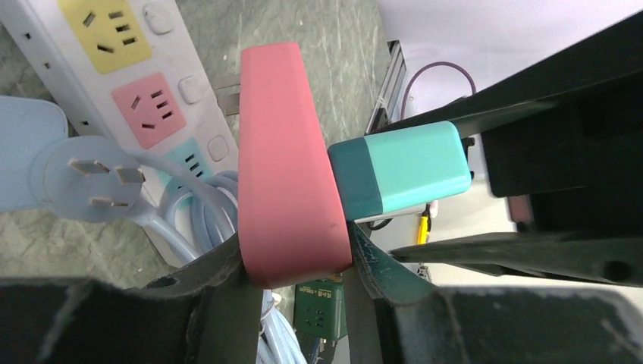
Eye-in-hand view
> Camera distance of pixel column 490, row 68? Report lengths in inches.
26
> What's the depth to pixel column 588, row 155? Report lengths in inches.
5
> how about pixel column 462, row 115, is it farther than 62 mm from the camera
Yes.
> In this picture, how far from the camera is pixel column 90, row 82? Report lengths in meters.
0.15
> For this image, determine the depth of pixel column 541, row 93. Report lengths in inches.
5
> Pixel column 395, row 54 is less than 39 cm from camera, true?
No.
